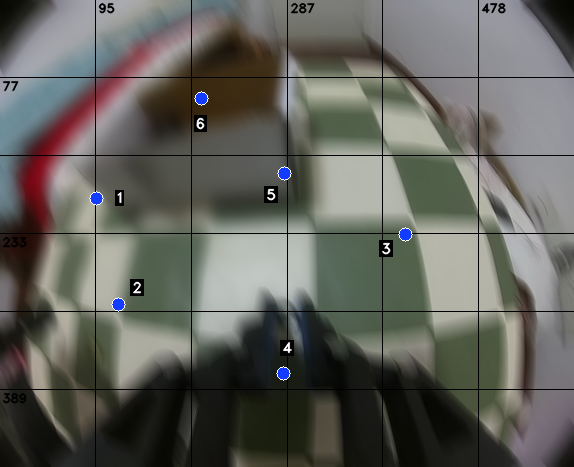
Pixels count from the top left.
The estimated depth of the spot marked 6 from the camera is 19.7 cm.
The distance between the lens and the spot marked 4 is 11.2 cm.
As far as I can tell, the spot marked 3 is 14.5 cm from the camera.
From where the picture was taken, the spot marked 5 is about 14.5 cm away.
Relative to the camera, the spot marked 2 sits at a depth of 14.0 cm.
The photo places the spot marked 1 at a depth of 20.6 cm.
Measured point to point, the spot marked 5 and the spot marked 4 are 12.5 cm apart.
